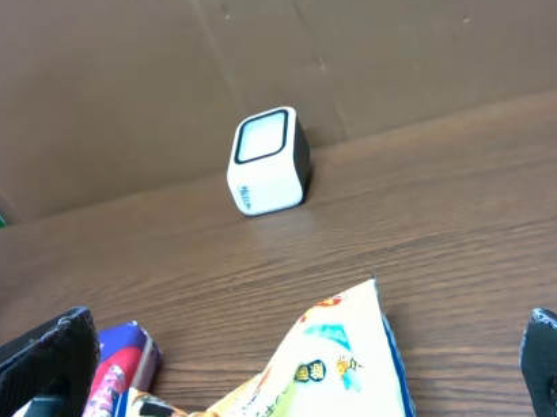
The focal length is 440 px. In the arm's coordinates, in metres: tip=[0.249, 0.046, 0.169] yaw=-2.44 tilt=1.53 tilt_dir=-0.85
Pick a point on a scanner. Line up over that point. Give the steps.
Scanner: pixel (268, 160)
Spot straight below the gripper: below the image
Gap right in the image ≈ -0.102 m
Gap up in the image ≈ 0.407 m
Image right, in the arm's axes = (cos(yaw), sin(yaw)) = (cos(-2.44), sin(-2.44)) = (-0.764, -0.645)
Image up, in the arm's axes = (-sin(yaw), cos(yaw)) = (0.645, -0.764)
Move = gap right · image right + gap up · image up = -0.102 · (-0.764, -0.645) + 0.407 · (0.645, -0.764) = (0.340, -0.245) m
Target = tip + move = (0.249, 0.046) + (0.340, -0.245) = (0.589, -0.199) m
Distance to move = √(0.340² + (-0.245)²) = 0.419 m
Lined up already (within 0.02 m)? 0.419 ≥ 0.02, so no
